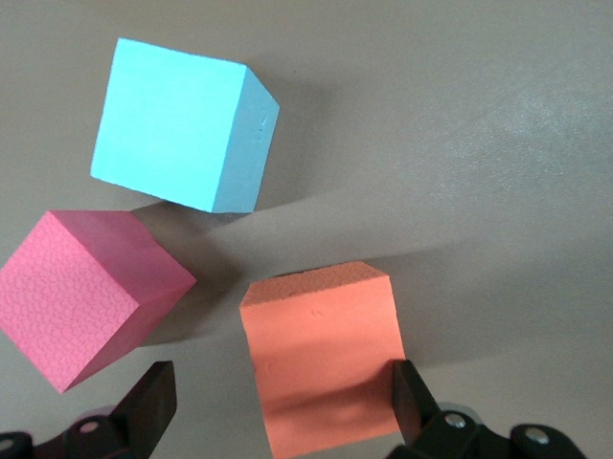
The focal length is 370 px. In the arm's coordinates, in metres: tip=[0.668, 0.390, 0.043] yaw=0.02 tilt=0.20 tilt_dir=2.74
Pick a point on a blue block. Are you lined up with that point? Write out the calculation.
Blue block: pixel (188, 121)
Spot straight below the gripper: (284, 365)
Error right in the picture ≈ -0.037 m
Error up in the picture ≈ 0.107 m
Picture right, in the arm's axes = (cos(yaw), sin(yaw)) = (cos(0.02), sin(0.02)) = (1.000, 0.020)
Picture up, in the arm's axes = (-sin(yaw), cos(yaw)) = (-0.020, 1.000)
Move = error right · picture right + error up · picture up = -0.037 · (1.000, 0.020) + 0.107 · (-0.020, 1.000) = (-0.039, 0.106) m
Goal = tip + move = (0.668, 0.390) + (-0.039, 0.106) = (0.629, 0.496) m
Distance to move = √((-0.039)² + 0.106²) = 0.113 m
Lined up (within 0.02 m)? 0.113 ≥ 0.02, so no
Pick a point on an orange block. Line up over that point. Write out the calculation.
Orange block: pixel (324, 339)
Spot straight below the gripper: (284, 365)
Error right in the picture ≈ 0.020 m
Error up in the picture ≈ 0.017 m
Picture right, in the arm's axes = (cos(yaw), sin(yaw)) = (cos(0.02), sin(0.02)) = (1.000, 0.020)
Picture up, in the arm's axes = (-sin(yaw), cos(yaw)) = (-0.020, 1.000)
Move = error right · picture right + error up · picture up = 0.020 · (1.000, 0.020) + 0.017 · (-0.020, 1.000) = (0.020, 0.017) m
Goal = tip + move = (0.668, 0.390) + (0.020, 0.017) = (0.688, 0.407) m
Distance to move = √(0.020² + 0.017²) = 0.026 m
Lined up before the move (within 0.02 m)? 0.026 ≥ 0.02, so no
